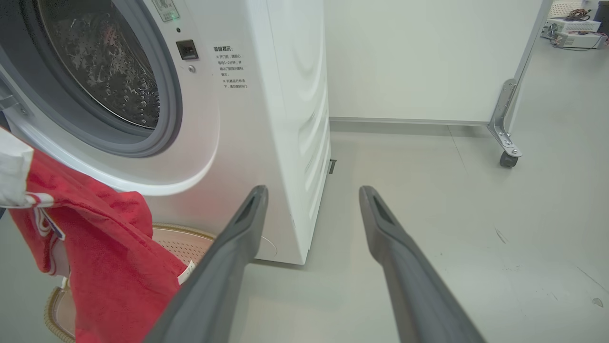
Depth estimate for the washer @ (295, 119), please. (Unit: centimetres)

40.4 cm

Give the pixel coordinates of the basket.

(185, 240)

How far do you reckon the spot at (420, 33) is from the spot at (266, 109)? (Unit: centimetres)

72.0 cm

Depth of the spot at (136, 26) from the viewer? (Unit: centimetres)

27.2 cm

